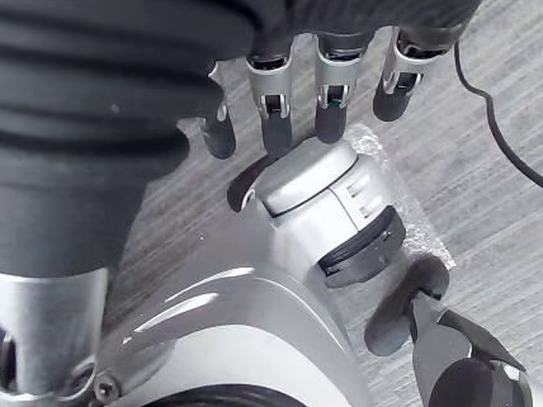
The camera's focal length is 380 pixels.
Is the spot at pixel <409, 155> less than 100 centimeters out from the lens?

Yes.

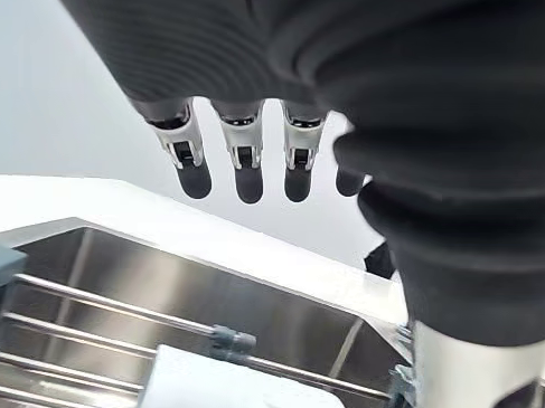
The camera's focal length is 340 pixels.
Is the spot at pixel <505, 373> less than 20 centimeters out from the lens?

Yes.

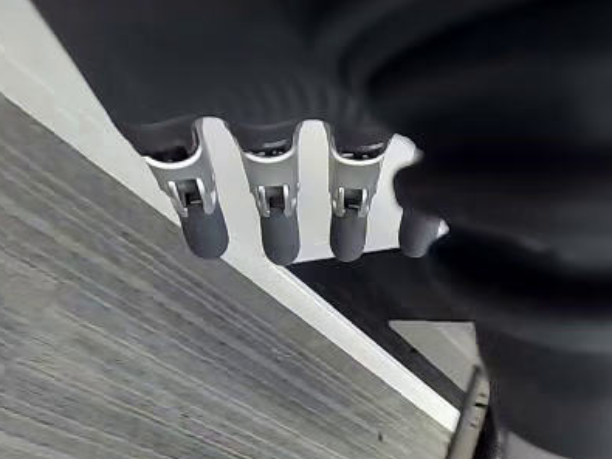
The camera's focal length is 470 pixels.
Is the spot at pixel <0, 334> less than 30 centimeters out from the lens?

No.

